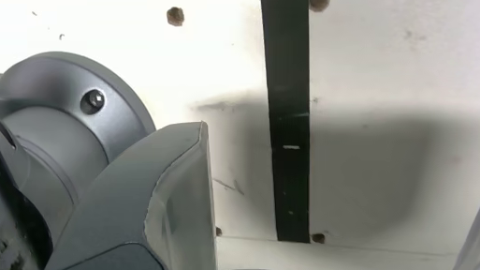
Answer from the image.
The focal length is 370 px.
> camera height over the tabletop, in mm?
Approx. 171 mm.
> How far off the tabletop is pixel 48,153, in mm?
Approx. 54 mm.
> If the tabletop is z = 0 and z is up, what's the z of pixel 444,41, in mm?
Approx. 0 mm.
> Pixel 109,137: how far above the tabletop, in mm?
Approx. 20 mm.
